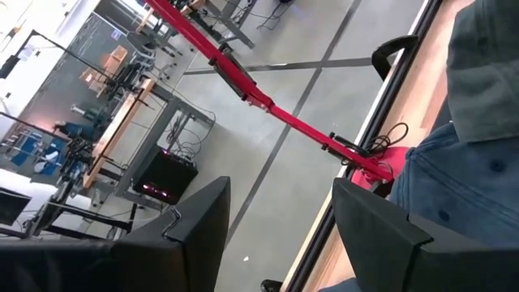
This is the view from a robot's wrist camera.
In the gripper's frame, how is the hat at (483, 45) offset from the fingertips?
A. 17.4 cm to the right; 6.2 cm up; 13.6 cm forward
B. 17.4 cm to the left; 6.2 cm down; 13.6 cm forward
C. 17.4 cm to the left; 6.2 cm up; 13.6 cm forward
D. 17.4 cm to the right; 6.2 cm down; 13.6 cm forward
A
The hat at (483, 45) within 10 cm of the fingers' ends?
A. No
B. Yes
A
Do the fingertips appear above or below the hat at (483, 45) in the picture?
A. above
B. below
B
